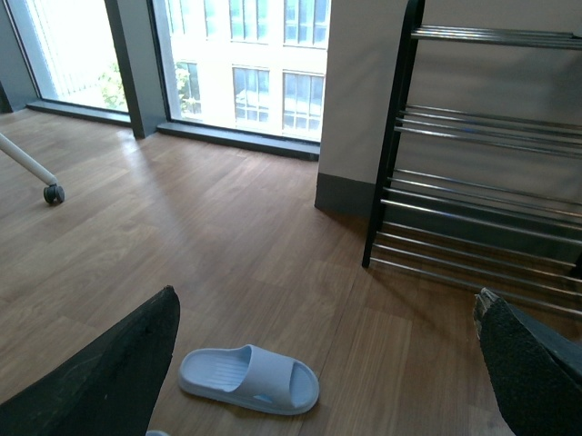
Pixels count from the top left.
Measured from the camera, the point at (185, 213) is 43.0 inches away.
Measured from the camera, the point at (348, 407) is 23.2 inches away.
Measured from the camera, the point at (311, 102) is 62.3 inches away.
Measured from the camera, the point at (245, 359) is 24.7 inches away.
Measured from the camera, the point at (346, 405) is 23.2 inches away.
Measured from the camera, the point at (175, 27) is 62.3 inches away.
